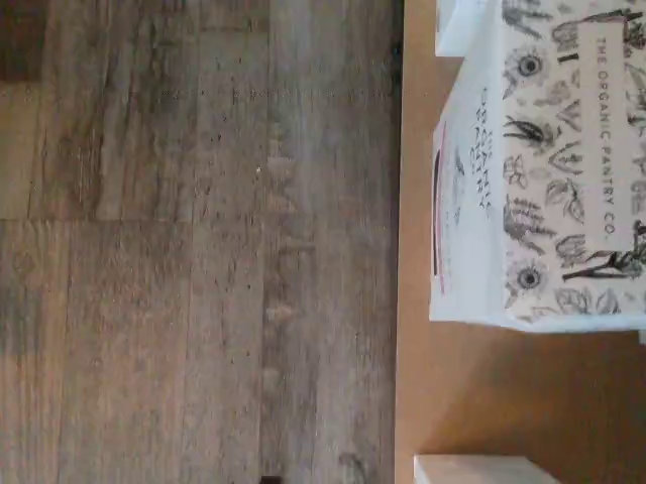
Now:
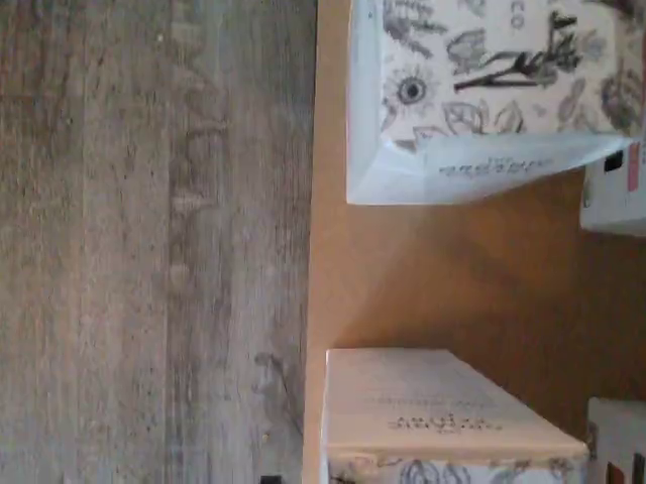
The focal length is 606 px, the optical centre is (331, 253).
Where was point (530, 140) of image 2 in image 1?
[624, 318]
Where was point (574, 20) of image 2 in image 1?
out of view
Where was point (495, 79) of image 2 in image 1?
[594, 271]
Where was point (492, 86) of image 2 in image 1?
[592, 277]
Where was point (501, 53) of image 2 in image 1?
[598, 252]
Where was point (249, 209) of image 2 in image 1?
[333, 318]
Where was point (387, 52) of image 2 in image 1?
[508, 248]
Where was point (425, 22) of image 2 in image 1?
[537, 227]
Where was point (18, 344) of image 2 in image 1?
[127, 442]
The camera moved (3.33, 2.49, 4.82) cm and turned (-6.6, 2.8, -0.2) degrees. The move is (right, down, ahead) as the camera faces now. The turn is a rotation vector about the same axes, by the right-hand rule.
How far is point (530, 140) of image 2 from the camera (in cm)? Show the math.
Same point in image 1: (624, 318)
Lens distortion: small
Without the rotation = (624, 318) rotated by (6.6, -2.8, 0.2) degrees = (587, 248)
Shift in y = 248 - 140 = 108 px
Pixels from centre = 248 - 253 = -5 px
Depth = (focal length * move down - pixels from centre * move ahead) / shift = (606 * 2.49 - (-5) * 4.82) / 108 = (1508.94 - (-24.1)) / 108 = 1533.04 / 108 = 14.2 cm
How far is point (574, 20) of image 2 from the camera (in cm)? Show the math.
Same point in image 1: out of view, so can't triangulate
Depth: about 14.4 cm
